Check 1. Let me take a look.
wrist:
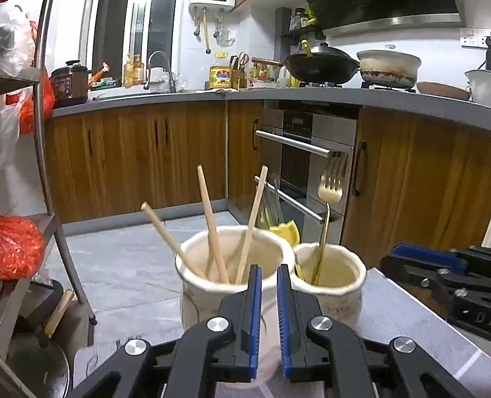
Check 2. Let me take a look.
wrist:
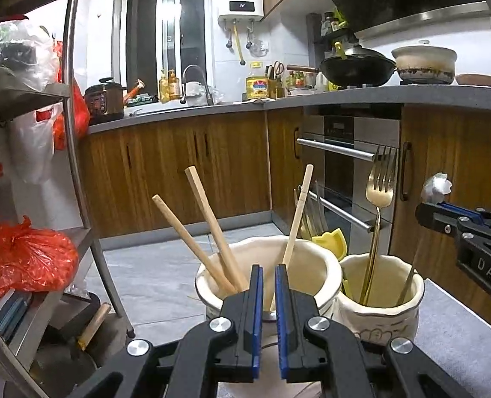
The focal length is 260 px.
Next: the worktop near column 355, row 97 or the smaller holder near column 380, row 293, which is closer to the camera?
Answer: The smaller holder is closest.
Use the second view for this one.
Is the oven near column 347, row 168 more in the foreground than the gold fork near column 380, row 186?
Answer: No.
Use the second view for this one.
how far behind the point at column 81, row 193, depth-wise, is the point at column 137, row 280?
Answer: 551mm behind.
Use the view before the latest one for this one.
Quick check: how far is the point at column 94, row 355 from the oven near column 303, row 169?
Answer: I'd say 840mm.
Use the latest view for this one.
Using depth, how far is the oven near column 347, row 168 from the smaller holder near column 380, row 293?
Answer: ~702mm
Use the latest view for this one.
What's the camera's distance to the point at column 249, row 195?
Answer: Depth: 1678mm.
